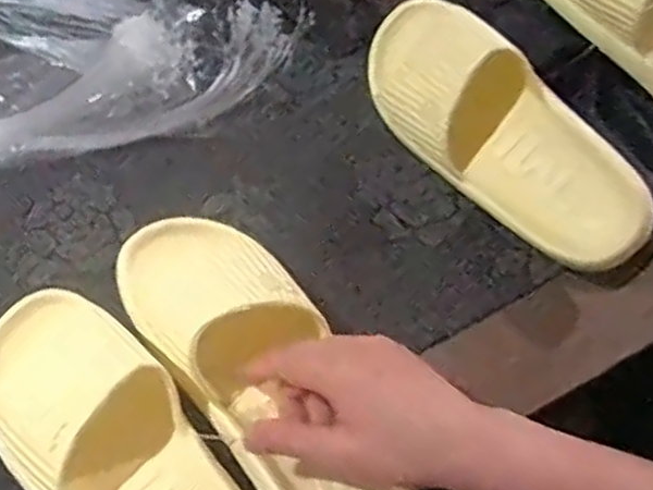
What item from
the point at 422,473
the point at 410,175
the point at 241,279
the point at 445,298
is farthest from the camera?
the point at 410,175

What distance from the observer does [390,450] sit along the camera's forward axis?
45.1 centimetres

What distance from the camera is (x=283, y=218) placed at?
631 mm

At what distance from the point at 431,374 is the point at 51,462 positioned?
223mm

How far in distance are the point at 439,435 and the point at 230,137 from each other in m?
0.328

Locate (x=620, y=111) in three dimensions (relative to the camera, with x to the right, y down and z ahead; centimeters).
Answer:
(23.2, -10.8, 67.5)

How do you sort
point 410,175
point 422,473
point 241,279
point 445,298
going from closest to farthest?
point 422,473 < point 241,279 < point 445,298 < point 410,175

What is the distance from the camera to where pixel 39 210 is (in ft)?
1.999

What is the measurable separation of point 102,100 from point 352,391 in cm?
36.4

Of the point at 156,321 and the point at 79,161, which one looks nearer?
the point at 156,321

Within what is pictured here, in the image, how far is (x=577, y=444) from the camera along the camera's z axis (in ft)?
1.536

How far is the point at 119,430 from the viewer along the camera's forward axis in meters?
0.463

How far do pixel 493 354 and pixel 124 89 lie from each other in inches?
14.71

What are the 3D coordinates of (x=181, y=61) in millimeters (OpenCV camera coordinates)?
(-132, -166, 704)

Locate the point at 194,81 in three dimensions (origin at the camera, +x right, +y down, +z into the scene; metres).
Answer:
(-0.119, -0.147, 0.696)

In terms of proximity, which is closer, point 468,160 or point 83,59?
point 468,160

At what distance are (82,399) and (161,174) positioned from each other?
0.778 feet

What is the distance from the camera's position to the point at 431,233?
2.067ft

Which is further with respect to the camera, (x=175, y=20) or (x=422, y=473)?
(x=175, y=20)

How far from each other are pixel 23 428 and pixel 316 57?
1.374 ft

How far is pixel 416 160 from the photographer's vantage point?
0.664 meters

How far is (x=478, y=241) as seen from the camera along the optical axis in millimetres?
627

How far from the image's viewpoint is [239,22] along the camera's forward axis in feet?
2.422
